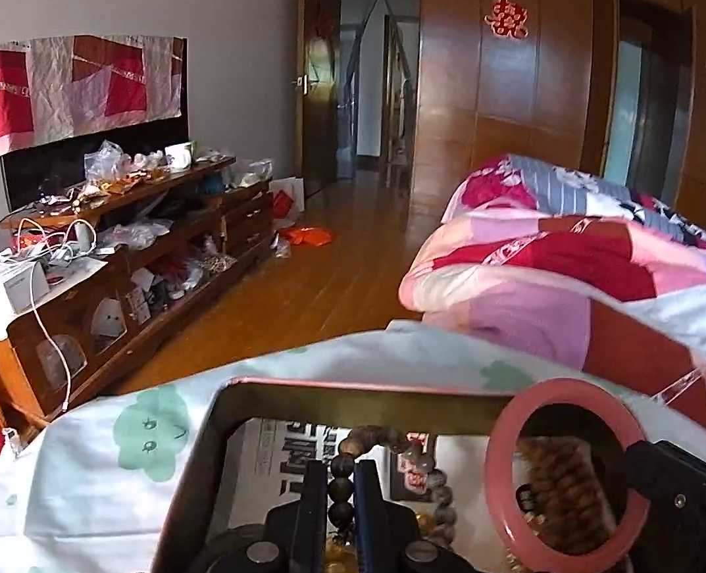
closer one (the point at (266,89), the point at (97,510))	The point at (97,510)
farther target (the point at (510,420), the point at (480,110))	The point at (480,110)
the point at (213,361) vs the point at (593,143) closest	The point at (213,361)
